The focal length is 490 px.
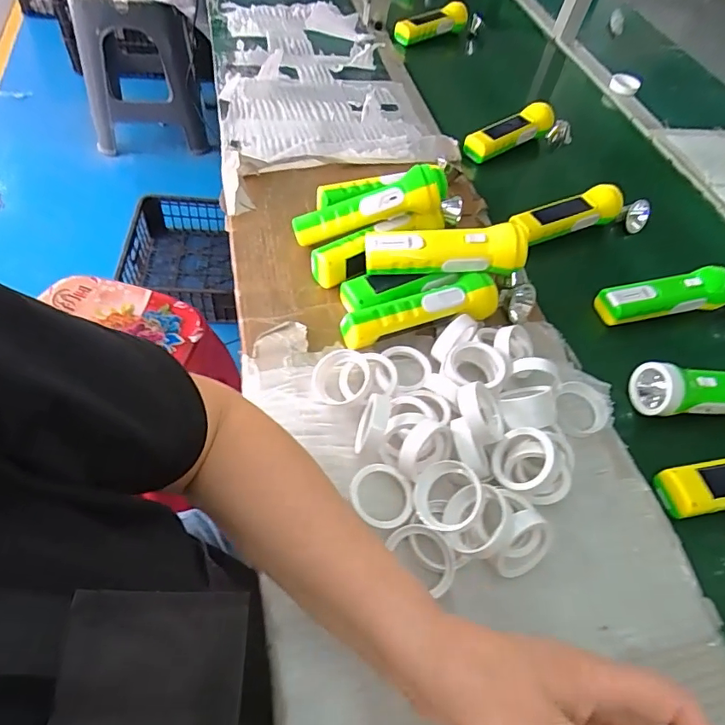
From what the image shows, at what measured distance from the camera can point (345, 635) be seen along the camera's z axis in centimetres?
27.1

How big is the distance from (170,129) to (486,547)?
1667 mm

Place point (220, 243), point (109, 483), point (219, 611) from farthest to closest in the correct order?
point (220, 243) → point (219, 611) → point (109, 483)

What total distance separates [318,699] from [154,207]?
1.412m

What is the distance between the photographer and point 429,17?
78.0 centimetres

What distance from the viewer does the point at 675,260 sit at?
2.001 feet

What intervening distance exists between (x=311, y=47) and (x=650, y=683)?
0.852 meters

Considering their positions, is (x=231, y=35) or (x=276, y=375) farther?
(x=231, y=35)

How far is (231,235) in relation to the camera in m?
0.568

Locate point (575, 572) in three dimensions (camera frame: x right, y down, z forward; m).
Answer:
(0.165, 0.163, 0.379)

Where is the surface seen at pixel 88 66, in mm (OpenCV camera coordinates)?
(-703, -760, 1252)

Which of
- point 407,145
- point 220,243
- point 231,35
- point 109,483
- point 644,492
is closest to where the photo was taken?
point 109,483

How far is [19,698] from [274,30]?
89.1 cm

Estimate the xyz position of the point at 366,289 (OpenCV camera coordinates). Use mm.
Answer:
(4, -74, 496)

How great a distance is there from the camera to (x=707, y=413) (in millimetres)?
455

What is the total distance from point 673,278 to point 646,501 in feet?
0.821

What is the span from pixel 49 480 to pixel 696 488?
453 mm

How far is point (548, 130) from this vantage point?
0.676 metres

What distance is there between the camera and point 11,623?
15.3 centimetres

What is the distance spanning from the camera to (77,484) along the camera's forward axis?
19.2 centimetres

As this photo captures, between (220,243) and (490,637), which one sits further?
(220,243)

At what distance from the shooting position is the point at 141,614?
19.4 centimetres

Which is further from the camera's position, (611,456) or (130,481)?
(611,456)
